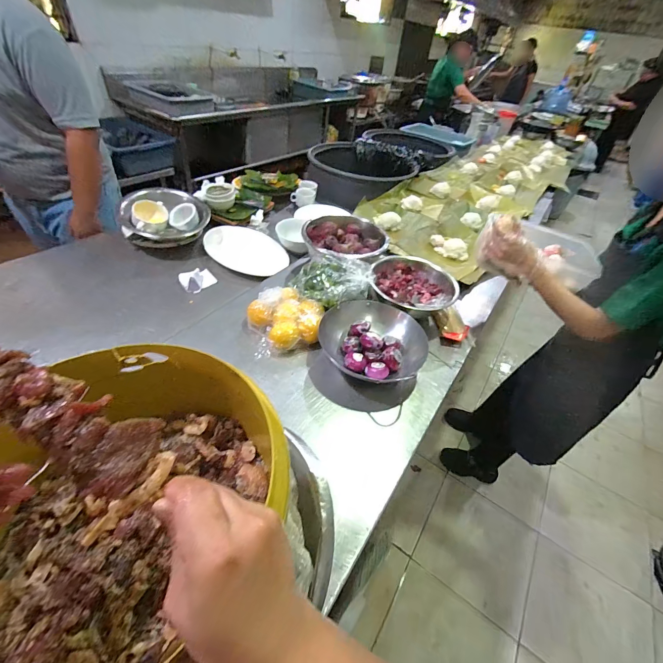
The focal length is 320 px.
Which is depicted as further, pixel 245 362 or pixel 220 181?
pixel 220 181

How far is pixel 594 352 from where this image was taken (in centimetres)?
100.3

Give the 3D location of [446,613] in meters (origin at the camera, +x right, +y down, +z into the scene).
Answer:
(0.411, 1.003, 1.143)

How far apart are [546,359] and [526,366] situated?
0.09 metres

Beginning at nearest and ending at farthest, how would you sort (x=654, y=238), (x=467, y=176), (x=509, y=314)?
(x=654, y=238) < (x=467, y=176) < (x=509, y=314)

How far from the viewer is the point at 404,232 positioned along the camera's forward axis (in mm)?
1296

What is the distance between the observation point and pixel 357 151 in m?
1.97

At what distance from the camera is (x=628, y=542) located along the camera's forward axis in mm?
1367

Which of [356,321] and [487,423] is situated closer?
[356,321]

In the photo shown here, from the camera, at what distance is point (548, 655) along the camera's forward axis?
3.911 ft

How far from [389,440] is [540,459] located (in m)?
0.91

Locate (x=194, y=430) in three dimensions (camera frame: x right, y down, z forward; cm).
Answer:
(-16.5, 11.9, 38.6)

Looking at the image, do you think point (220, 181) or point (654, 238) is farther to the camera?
point (220, 181)

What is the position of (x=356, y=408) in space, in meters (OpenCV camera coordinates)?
(0.055, 0.168, 0.701)

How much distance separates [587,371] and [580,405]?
4.52 inches

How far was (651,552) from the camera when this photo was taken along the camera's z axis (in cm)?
135.1

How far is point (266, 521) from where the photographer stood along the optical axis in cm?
19.0

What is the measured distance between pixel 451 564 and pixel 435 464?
399 mm

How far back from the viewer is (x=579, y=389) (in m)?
1.05

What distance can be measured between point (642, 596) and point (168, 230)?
227.9cm

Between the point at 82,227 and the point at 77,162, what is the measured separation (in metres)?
0.23

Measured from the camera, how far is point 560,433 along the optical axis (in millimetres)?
1127

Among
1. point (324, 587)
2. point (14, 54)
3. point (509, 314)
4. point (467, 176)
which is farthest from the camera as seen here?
point (509, 314)
